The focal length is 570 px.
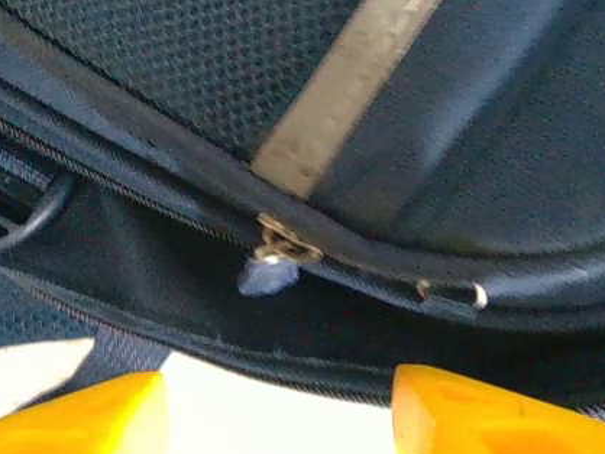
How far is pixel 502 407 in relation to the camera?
0.259 feet

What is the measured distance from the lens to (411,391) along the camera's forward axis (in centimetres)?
8.5

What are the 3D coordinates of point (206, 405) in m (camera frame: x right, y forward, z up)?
(-0.033, 0.198, -0.061)

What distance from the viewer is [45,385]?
0.20 meters

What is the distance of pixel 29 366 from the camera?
0.667 feet

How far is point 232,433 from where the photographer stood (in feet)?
0.65

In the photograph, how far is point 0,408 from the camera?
0.21 meters

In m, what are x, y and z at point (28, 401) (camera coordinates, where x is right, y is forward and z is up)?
(-0.100, 0.205, -0.063)

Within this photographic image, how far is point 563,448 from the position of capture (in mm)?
72

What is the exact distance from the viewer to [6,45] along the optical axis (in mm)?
105

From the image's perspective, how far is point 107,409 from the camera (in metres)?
0.08

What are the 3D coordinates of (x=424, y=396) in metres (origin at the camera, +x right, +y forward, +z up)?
(0.017, 0.082, -0.024)
